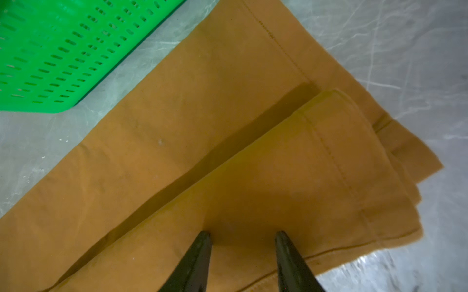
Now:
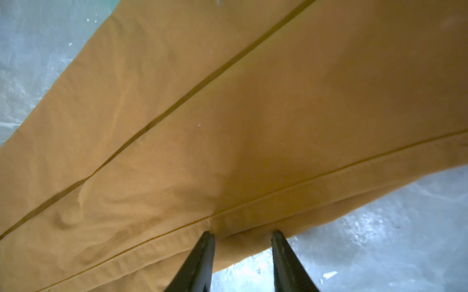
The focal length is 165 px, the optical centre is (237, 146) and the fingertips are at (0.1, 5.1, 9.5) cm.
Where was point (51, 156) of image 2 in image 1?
[13, 261]
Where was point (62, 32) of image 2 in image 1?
[37, 148]
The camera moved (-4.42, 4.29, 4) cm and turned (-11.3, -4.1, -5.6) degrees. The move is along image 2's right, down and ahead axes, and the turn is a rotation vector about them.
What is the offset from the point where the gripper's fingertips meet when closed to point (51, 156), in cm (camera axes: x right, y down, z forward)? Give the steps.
In image 1: (13, 261)
Lens distortion: small, but non-square pixels can throw off triangulation
Depth: about 16.1 cm
Right of the camera: about -18.3 cm
Down from the camera: about 0.8 cm
From the fingertips = (right, down, depth) - fingertips = (-18.3, 0.8, 16.1) - (0.1, 5.1, 9.5) = (-18.4, -4.3, 6.6) cm
Between the fingers? no
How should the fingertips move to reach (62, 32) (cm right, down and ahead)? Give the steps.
In image 1: (37, 148)
Lens distortion: small, but non-square pixels can throw off triangulation
Depth: about 15.6 cm
Right of the camera: about -16.7 cm
Down from the camera: about -10.1 cm
From the fingertips = (right, down, depth) - fingertips = (-16.7, -10.1, 15.6) - (0.1, 5.1, 9.5) = (-16.8, -15.2, 6.1) cm
Between the fingers? no
